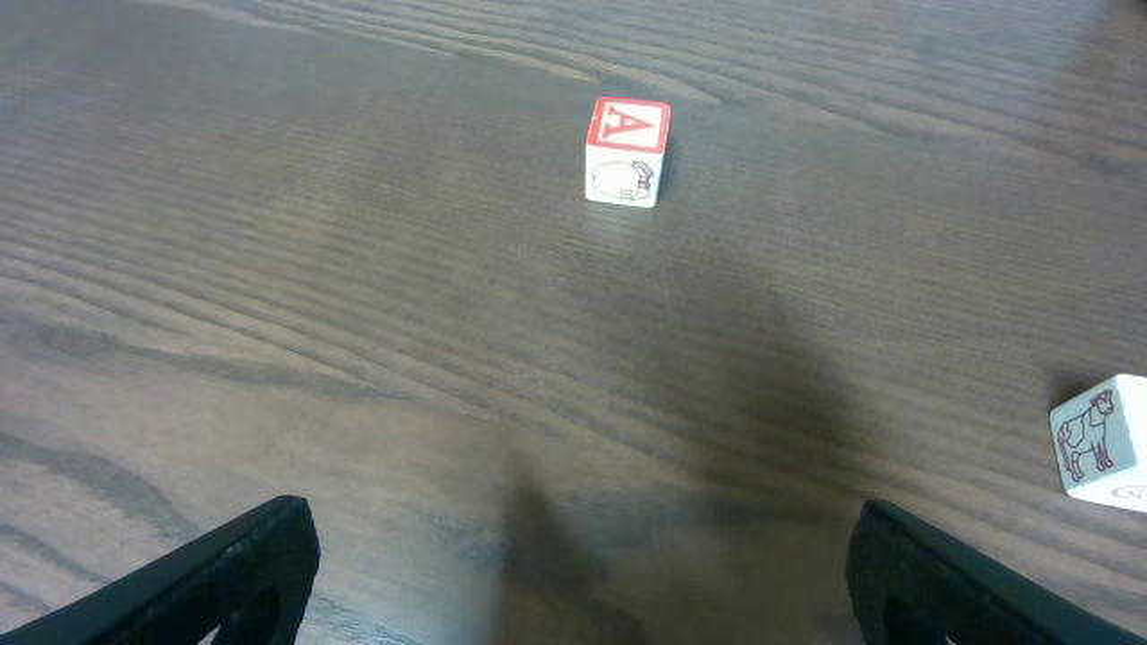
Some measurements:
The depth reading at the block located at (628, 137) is 9 inches.
